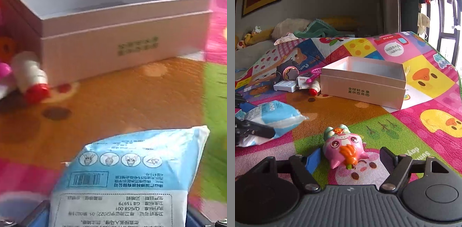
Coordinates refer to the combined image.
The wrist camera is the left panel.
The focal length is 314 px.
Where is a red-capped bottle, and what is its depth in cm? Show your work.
Pixel: (30, 72)
Edges: (16, 85), (42, 70)
Span in pixels = √((42 - 16)² + (85 - 70)²) = 30 px
Physical span ≈ 2.6 cm
Distance = focal length × physical span / span in pixels = 314 × 2.6 / 30 = 27.2 cm
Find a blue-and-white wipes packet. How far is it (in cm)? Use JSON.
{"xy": [122, 185], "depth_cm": 12.8}
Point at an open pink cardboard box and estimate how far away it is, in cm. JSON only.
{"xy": [126, 51], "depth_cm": 30.2}
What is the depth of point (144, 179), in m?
0.129
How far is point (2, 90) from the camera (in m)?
0.252
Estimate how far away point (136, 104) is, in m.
0.270
